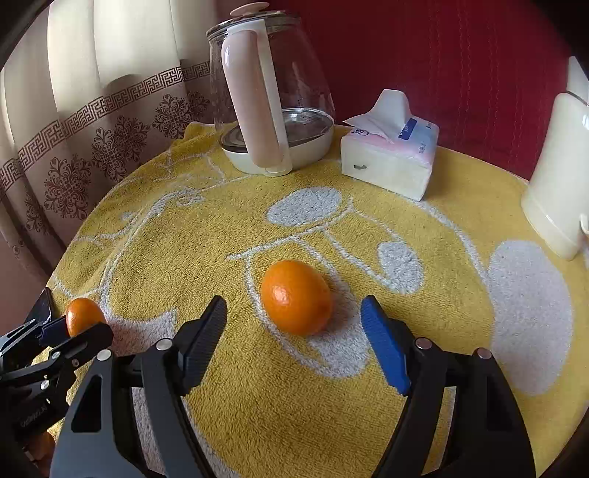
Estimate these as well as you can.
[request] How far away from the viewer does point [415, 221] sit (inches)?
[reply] 7.0 in
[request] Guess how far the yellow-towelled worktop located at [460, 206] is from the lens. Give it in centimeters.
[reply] 18.7 cm
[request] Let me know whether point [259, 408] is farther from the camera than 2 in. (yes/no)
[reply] yes
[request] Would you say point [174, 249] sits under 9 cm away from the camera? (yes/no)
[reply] no
